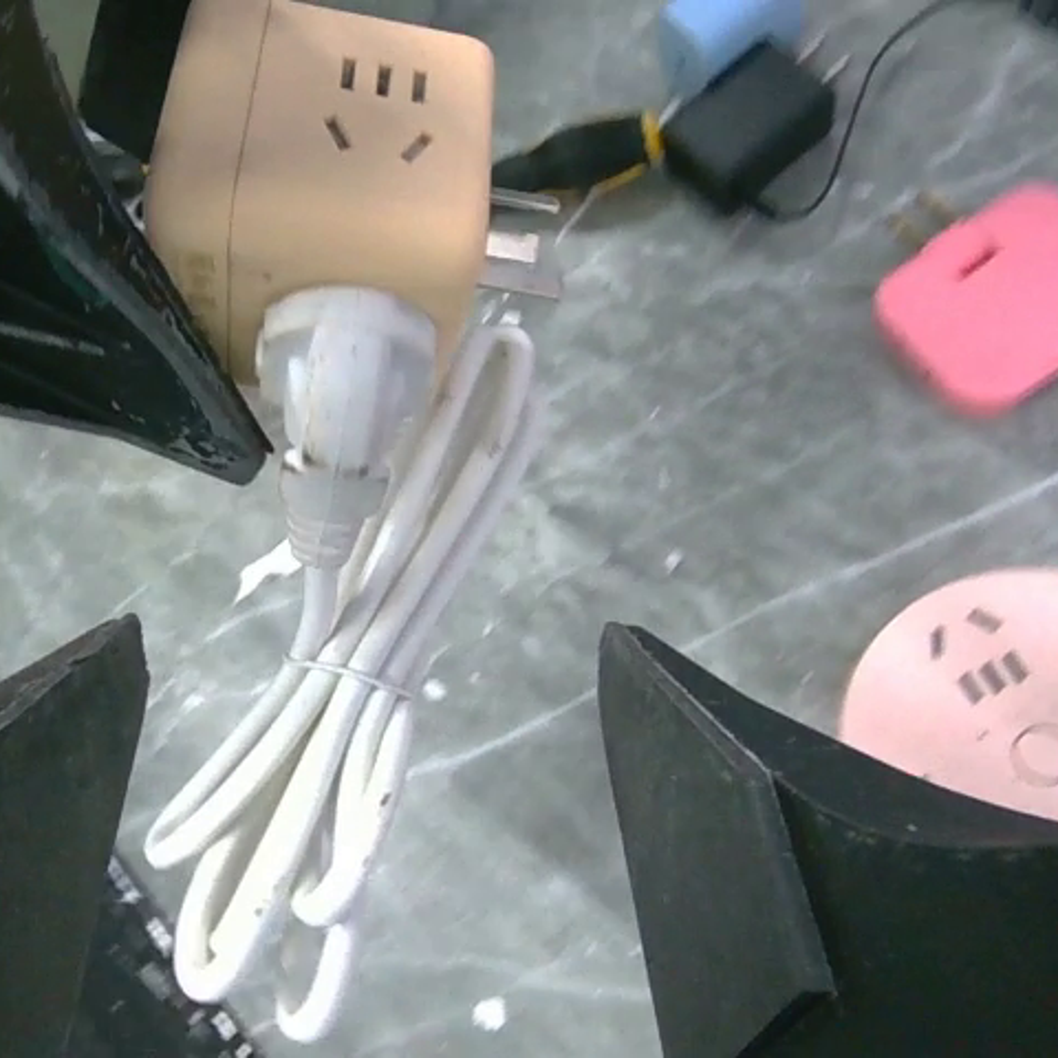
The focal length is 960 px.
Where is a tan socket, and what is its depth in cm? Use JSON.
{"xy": [320, 166], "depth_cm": 15.8}
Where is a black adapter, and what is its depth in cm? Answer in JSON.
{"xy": [754, 122], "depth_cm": 32.4}
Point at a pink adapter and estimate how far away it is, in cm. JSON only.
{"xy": [1021, 287], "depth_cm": 29.2}
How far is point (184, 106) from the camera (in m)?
0.16
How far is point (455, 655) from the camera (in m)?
0.34
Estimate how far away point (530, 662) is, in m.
0.33
